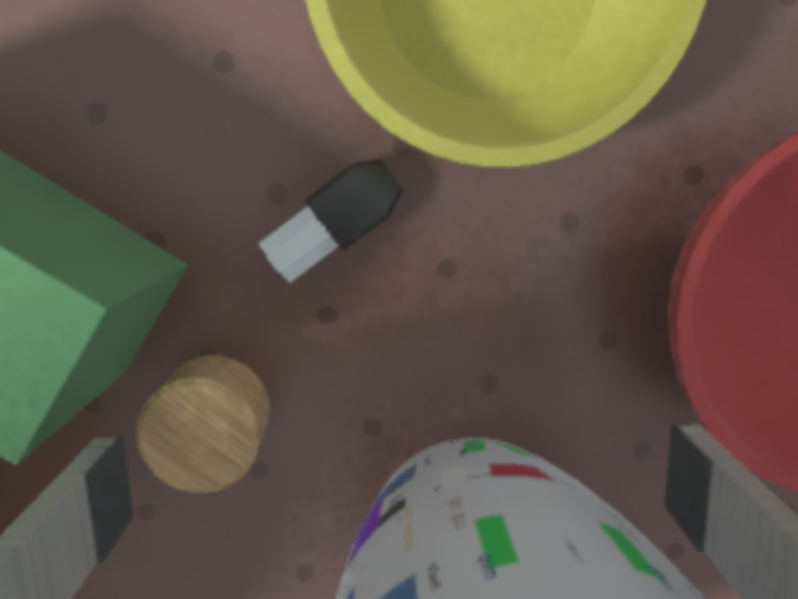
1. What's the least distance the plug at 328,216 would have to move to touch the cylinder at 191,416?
Approx. 2.6 cm.
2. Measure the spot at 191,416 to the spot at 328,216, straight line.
Approx. 5.5 cm.
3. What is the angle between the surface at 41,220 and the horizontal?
Approx. 90 deg.
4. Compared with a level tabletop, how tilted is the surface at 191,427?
Approx. 0 deg.
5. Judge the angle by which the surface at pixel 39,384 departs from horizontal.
Approx. 0 deg.
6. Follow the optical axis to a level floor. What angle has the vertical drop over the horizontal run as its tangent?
Approx. 79 deg.
